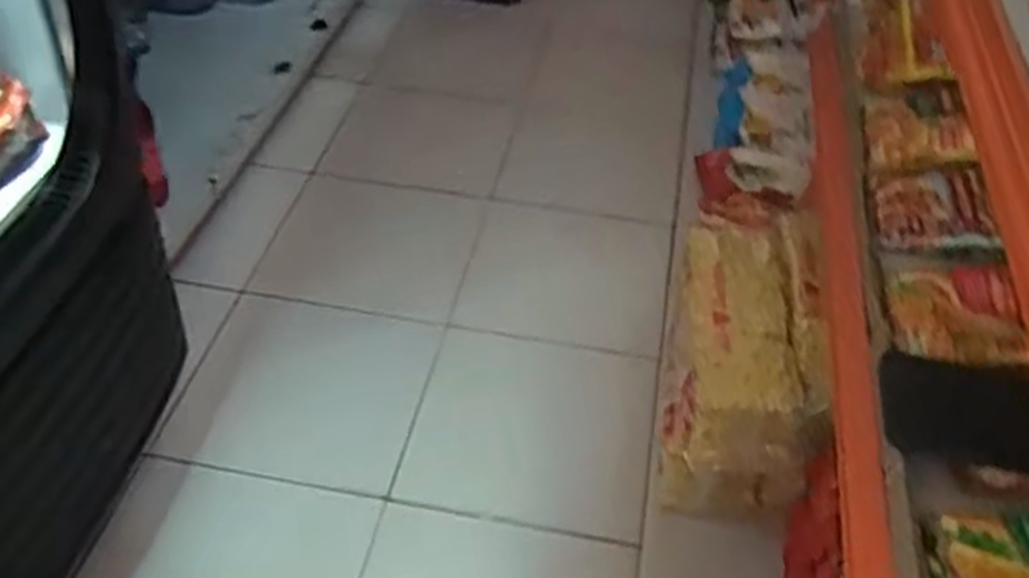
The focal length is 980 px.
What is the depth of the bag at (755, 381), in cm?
104.5
